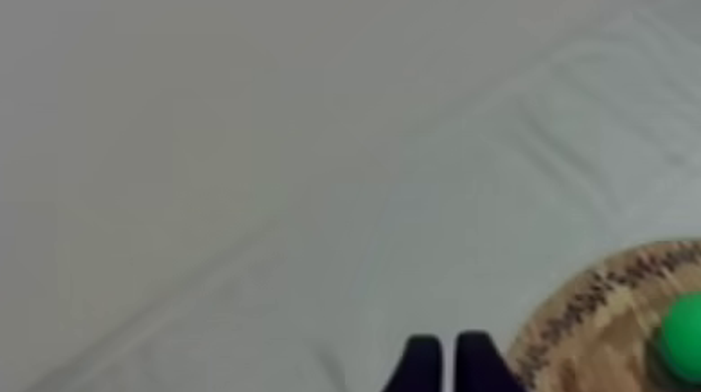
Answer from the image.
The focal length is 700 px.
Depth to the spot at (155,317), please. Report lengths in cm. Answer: 64.7cm
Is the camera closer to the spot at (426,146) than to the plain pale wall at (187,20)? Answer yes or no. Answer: No
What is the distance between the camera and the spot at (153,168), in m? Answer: 0.574m
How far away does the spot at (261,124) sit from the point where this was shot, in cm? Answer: 60.9cm
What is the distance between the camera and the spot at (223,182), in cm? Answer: 62.1cm
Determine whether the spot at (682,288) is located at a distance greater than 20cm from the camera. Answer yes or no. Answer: Yes
